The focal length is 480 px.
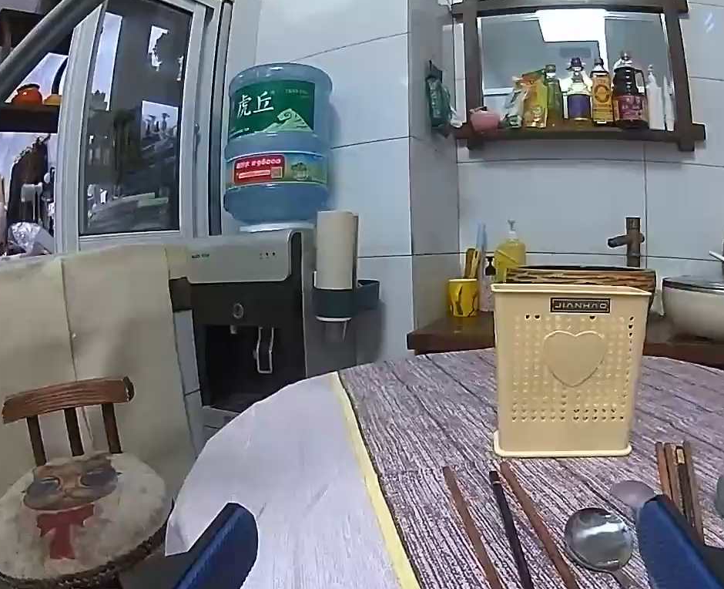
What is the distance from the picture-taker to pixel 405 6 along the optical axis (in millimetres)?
1088

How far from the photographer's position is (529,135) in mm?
1296

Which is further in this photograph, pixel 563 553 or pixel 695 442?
pixel 695 442

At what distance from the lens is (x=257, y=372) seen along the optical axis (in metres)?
1.07

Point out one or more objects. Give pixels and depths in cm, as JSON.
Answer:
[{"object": "wooden-handled spoon", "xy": [599, 540], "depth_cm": 22.7}, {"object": "white cloth", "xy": [291, 505], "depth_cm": 33.9}, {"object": "small wooden chair", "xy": [75, 489], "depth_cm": 56.5}, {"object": "cream perforated utensil holder", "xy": [562, 370], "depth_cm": 37.5}]

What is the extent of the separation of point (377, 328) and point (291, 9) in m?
1.00

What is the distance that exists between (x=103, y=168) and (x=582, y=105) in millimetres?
1271

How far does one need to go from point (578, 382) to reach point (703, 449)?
15.7 cm

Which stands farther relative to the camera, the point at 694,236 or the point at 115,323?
the point at 694,236

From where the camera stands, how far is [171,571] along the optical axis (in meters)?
0.07

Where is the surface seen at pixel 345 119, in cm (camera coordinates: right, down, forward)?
(-5.6, -46.2, 118.9)

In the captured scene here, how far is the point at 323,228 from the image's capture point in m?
0.99

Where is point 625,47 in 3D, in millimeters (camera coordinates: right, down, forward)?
(772, -823, 1179)

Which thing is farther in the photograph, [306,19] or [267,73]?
[306,19]

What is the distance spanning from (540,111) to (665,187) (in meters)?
0.44

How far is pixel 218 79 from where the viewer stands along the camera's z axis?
3.931ft

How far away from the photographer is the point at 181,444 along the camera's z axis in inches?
42.14

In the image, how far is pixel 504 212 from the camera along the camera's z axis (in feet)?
4.63
